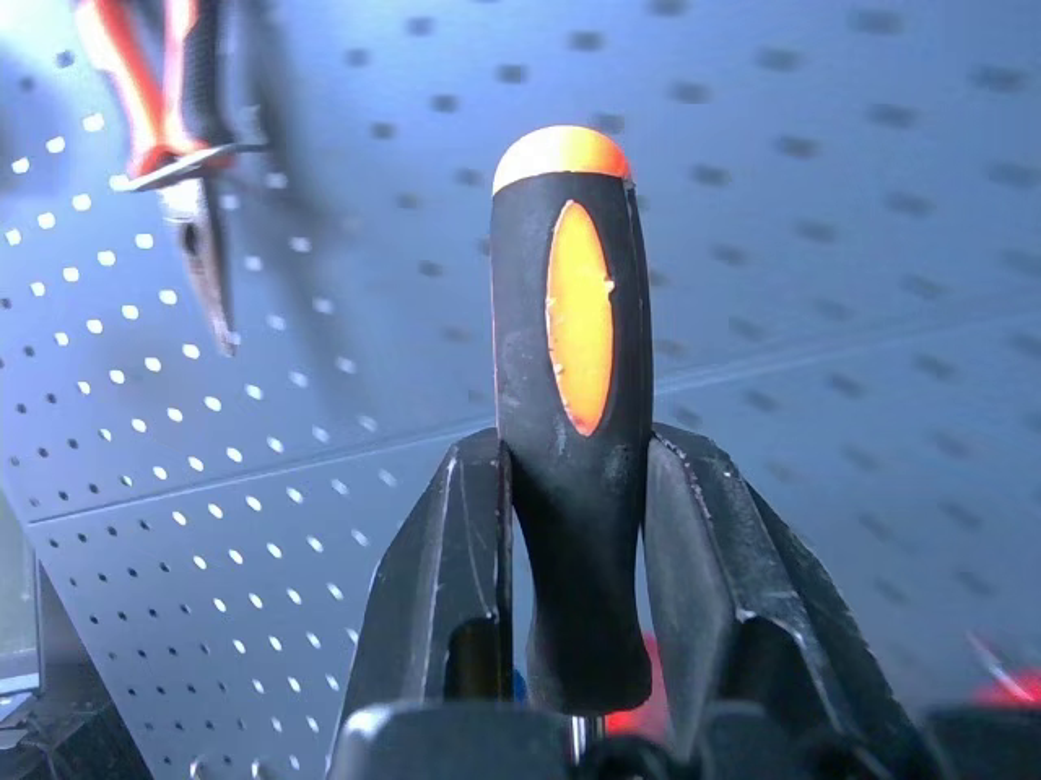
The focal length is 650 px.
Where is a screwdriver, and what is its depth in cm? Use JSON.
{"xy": [570, 374], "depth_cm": 8.9}
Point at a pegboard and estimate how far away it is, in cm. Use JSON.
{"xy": [846, 244], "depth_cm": 19.5}
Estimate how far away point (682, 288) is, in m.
0.216
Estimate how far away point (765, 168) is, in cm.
19.4
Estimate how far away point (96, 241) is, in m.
0.272
